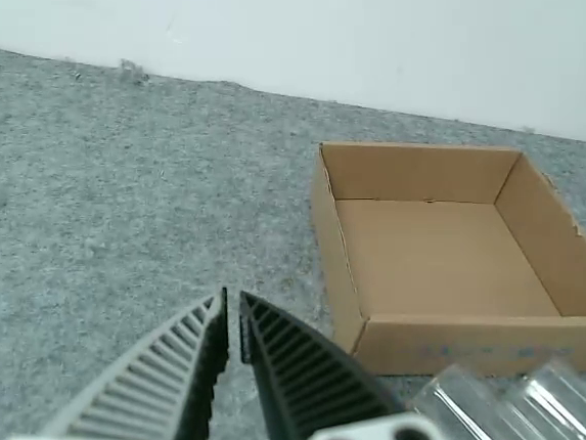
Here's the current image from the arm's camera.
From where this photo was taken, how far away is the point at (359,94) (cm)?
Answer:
59.3 centimeters
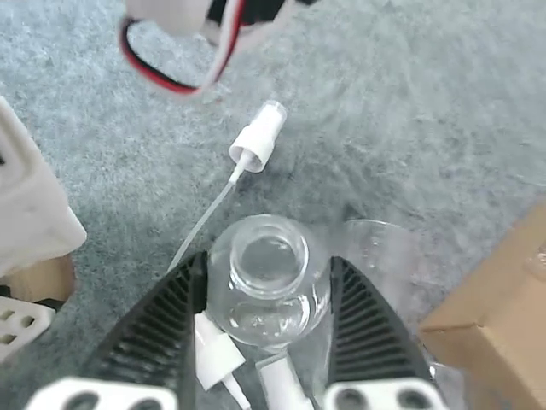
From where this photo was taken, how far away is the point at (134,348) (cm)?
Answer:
8.6 centimeters
